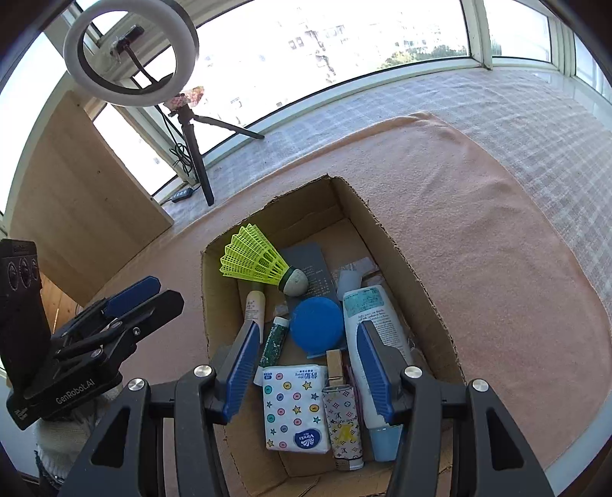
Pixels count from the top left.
90 millimetres — is the spot at 492,210 closer than that to the camera? Return a boolean. False
Are the camera and the spot at 332,438 separated by more than 60 millimetres? Return a boolean. True
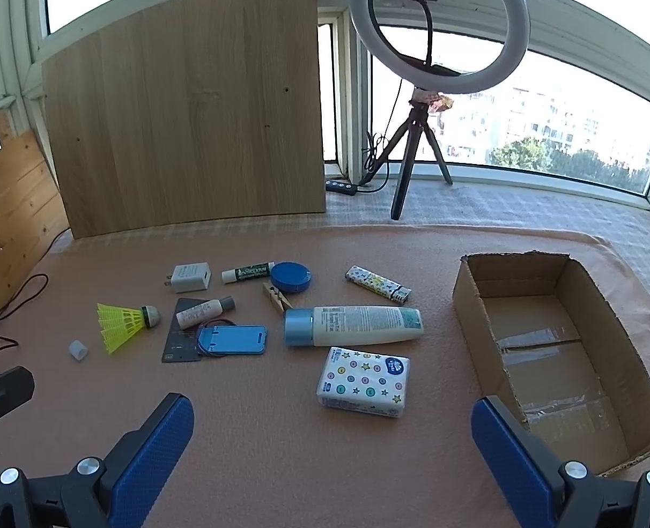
700 millimetres — is the spot at 592,255 closer than that to the camera? Return a boolean. True
Are the camera and the spot at 230,430 separated by more than 600 millimetres? Return a boolean. False
